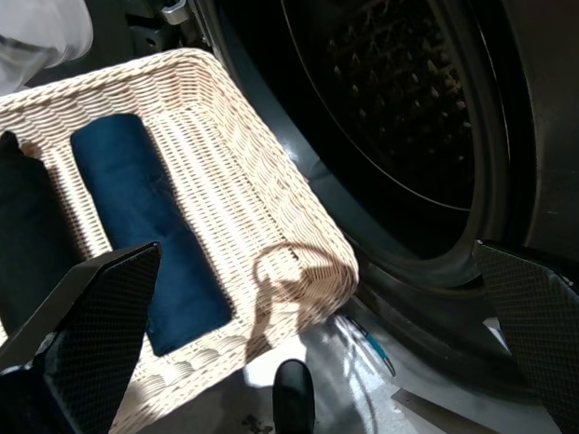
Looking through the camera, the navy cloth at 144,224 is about 0.351 m away.
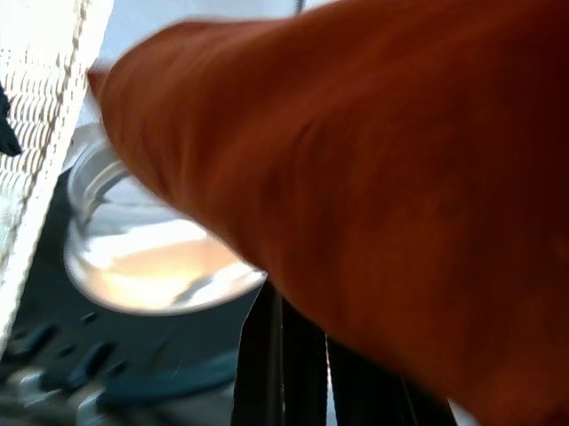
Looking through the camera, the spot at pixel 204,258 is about 0.341 m away.
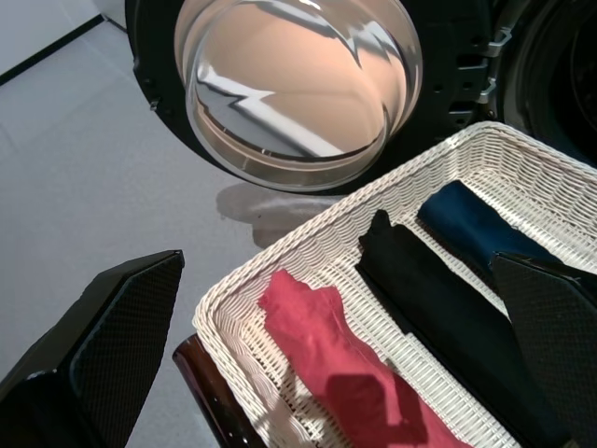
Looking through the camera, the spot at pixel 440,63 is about 0.395 m away.
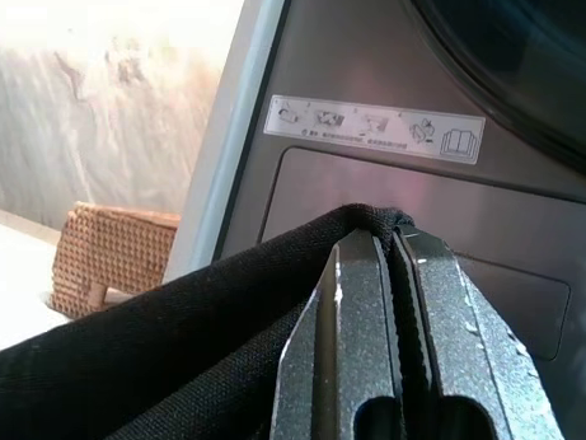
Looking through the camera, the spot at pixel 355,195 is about 0.303 m away.
